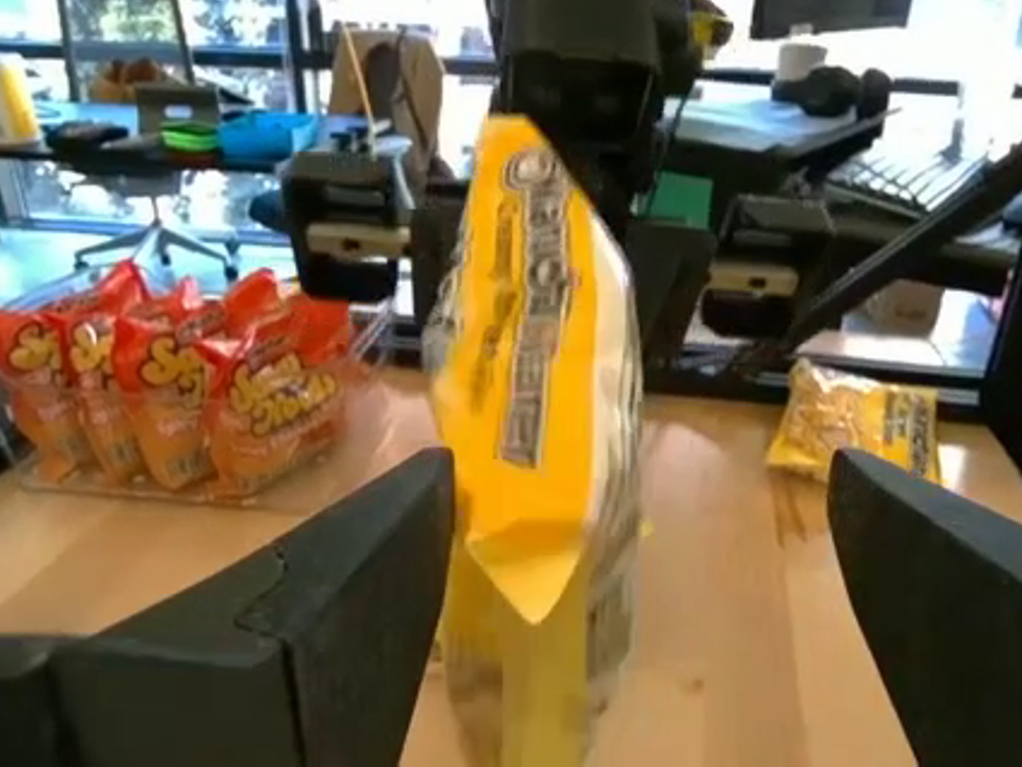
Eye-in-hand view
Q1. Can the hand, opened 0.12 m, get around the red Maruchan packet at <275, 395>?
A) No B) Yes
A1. B) Yes

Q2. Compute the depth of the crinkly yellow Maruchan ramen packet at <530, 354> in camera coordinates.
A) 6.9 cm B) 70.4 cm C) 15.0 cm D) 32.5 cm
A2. C) 15.0 cm

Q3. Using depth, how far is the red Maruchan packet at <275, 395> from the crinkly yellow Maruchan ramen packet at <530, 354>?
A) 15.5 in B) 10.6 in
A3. A) 15.5 in

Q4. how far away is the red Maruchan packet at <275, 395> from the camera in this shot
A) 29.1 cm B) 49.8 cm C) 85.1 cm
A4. B) 49.8 cm

